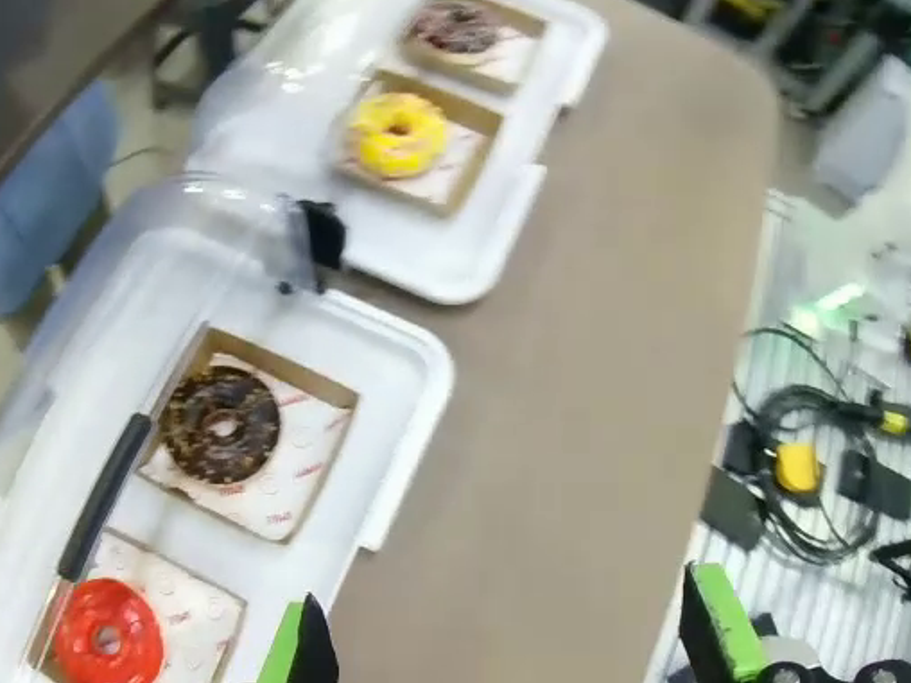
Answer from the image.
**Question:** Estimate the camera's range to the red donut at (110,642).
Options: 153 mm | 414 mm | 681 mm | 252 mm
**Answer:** 414 mm

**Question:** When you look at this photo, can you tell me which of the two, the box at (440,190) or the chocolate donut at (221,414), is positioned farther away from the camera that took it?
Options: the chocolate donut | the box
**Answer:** the box

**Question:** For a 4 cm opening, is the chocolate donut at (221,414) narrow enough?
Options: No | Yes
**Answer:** No

